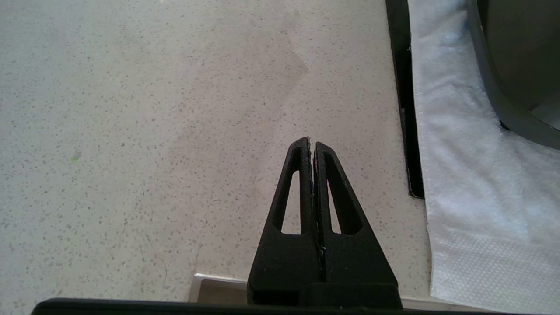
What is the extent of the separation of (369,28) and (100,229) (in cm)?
44.6

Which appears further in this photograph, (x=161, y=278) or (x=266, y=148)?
(x=266, y=148)

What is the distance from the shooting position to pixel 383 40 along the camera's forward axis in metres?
0.425

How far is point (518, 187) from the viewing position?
0.985ft

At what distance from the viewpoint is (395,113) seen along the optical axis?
357mm

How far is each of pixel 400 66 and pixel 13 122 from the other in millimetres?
490

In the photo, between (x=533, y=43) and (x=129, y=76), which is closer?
(x=533, y=43)

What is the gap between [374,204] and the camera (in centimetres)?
29.7

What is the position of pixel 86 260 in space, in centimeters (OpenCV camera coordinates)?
(-18.0, 9.2, 26.1)

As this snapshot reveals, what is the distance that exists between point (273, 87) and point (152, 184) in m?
0.187

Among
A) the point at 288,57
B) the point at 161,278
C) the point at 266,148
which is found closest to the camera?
the point at 161,278

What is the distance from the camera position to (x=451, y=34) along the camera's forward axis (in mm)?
404

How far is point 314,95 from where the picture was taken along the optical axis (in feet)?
1.197

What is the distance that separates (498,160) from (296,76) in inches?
10.09

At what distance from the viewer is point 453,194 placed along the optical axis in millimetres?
297

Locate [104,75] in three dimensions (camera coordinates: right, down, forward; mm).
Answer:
(-227, -111, 364)

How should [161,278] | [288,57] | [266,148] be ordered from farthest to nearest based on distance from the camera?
1. [288,57]
2. [266,148]
3. [161,278]

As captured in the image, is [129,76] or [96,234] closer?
[96,234]

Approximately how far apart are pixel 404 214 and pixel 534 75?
0.196 m

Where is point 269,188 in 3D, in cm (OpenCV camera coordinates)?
(-1.2, 2.9, 30.0)

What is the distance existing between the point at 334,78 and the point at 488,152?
7.94 inches

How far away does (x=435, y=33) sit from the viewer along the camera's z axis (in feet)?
1.345

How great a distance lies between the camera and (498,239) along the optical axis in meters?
0.278
